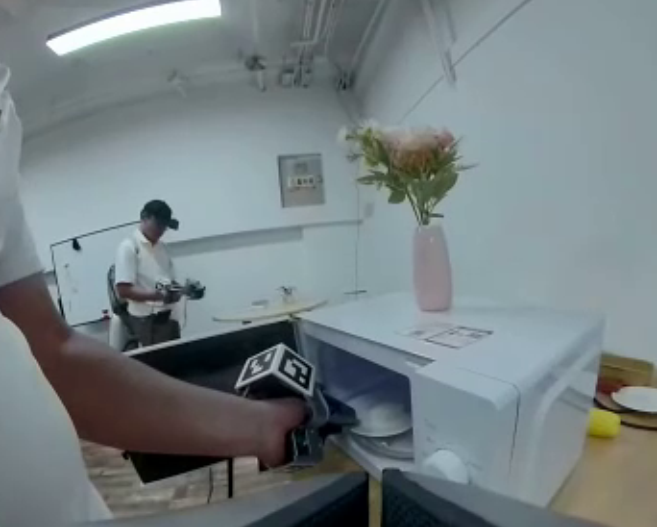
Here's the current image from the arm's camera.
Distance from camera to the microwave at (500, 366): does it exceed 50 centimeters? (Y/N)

N

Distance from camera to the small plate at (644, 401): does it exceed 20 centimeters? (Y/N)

Y

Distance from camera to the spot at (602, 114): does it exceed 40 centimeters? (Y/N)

Y

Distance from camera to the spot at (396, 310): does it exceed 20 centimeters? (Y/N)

Y

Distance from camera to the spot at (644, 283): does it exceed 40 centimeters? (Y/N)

Y

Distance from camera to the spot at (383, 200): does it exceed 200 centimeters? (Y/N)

Y

